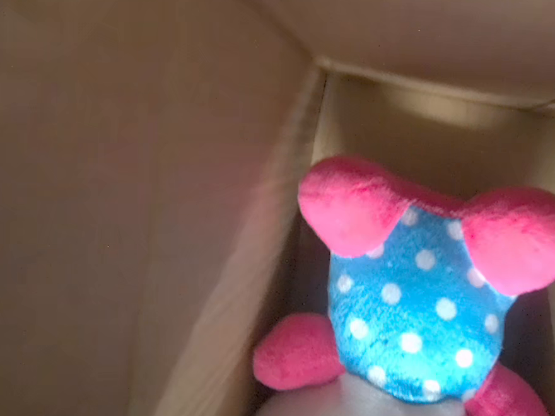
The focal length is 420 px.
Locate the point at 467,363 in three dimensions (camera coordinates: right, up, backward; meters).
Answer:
(0.064, -0.049, -0.135)

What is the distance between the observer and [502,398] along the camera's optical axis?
0.455 ft

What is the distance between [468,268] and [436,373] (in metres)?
0.035

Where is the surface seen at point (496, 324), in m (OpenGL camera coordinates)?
(0.076, -0.038, -0.136)

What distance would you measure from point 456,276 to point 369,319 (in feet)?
0.107

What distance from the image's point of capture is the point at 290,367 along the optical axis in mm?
161

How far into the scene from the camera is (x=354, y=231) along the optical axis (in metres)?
0.144

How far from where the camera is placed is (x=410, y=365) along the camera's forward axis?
0.139 meters

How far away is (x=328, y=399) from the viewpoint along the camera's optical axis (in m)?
0.152

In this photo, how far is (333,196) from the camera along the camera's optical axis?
145 millimetres

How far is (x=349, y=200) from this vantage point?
143 mm

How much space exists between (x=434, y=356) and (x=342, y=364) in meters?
0.035

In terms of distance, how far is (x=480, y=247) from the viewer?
0.128 meters

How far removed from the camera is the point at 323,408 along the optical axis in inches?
5.96

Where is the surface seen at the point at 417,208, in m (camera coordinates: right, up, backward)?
(0.048, 0.000, -0.140)
